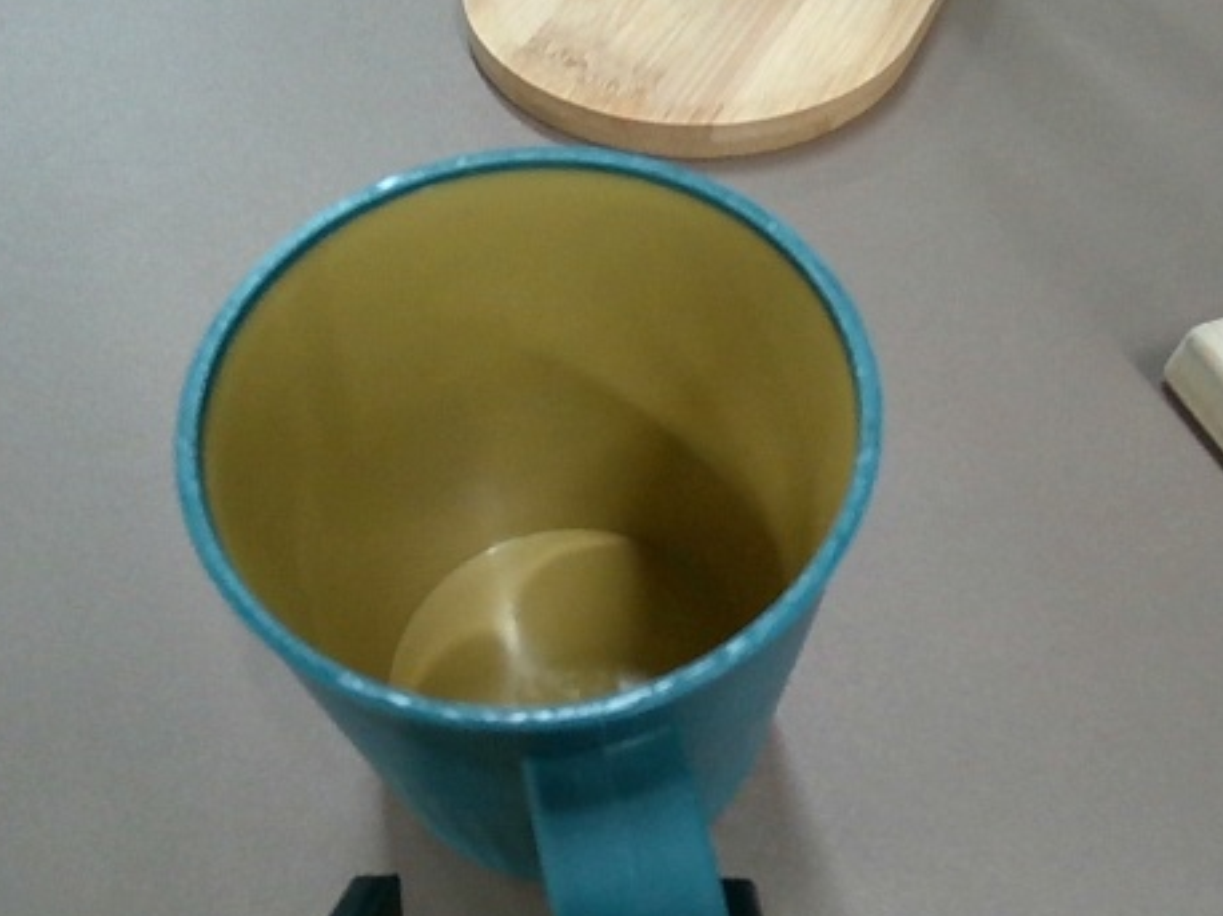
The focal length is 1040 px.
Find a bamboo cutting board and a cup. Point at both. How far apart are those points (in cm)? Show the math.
Bamboo cutting board: at (668, 41), depth ≈ 29.1 cm
Cup: at (532, 423), depth ≈ 17.7 cm
Gap across the image ≈ 12.9 cm
Depth gap = 29.1 - 17.7 = 11.4 cm
Distance = √(gap across the image² + depth gap²) = √(12.9² + 11.4²) = 17.2 cm
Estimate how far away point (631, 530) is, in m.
0.20
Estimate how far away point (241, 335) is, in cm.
12.8
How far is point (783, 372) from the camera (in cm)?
13.9
